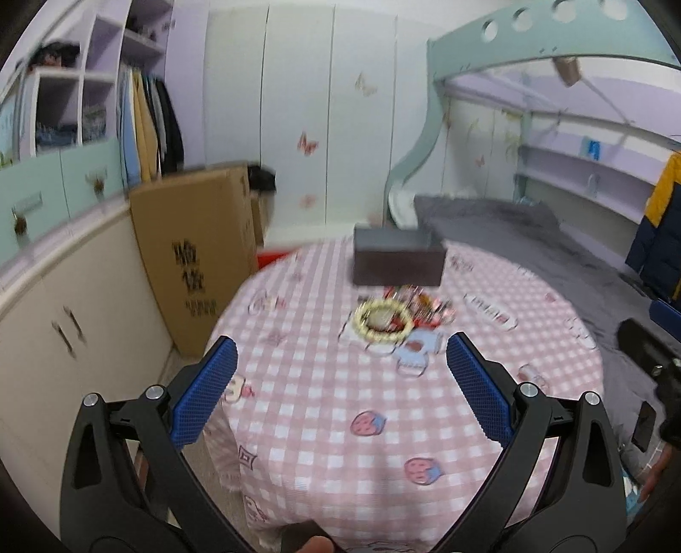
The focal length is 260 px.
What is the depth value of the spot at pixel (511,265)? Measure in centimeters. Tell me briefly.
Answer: Around 47.4 centimetres.
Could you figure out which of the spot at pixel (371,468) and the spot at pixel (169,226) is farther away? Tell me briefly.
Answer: It would be the spot at pixel (169,226).
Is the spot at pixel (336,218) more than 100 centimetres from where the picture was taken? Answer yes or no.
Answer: yes
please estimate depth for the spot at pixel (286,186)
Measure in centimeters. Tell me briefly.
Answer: It's roughly 151.8 centimetres from the lens.
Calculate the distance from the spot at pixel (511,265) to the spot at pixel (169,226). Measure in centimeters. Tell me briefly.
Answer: About 104.8 centimetres apart.
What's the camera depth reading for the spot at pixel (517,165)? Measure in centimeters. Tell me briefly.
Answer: Depth: 166.6 centimetres.
